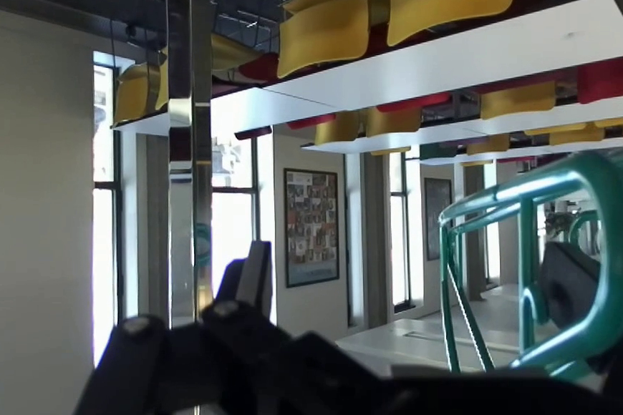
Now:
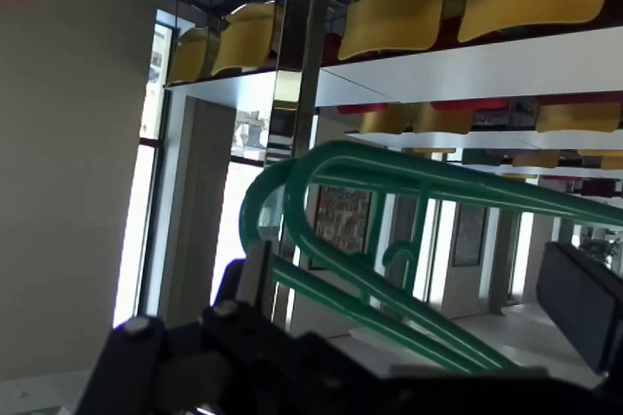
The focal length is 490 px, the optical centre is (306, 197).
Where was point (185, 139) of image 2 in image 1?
[142, 176]
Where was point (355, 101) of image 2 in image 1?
[304, 115]
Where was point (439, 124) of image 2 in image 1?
[389, 125]
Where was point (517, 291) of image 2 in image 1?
[494, 274]
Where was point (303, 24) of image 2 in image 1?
[186, 64]
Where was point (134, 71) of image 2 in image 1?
[77, 117]
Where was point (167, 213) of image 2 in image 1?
[134, 254]
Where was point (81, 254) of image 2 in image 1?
[50, 310]
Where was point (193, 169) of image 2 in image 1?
[154, 205]
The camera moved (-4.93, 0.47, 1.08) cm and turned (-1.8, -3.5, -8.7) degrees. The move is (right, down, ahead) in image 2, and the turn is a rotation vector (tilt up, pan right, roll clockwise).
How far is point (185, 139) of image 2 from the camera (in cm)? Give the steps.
Match in image 1: (142, 176)
Lens distortion: small
Without the rotation = (142, 176) rotated by (1.8, 3.5, 8.7) degrees = (180, 139)
Shift in x = 180 - 185 = -5 px, too small to triangulate
Depth by eye ~ 385.8 cm
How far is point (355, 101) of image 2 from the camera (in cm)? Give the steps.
Match in image 1: (304, 115)
Lens distortion: small
Without the rotation = (304, 115) rotated by (1.8, 3.5, 8.7) degrees = (348, 102)
Shift in x = 348 - 355 = -7 px, too small to triangulate
Depth by eye ~ 305.7 cm
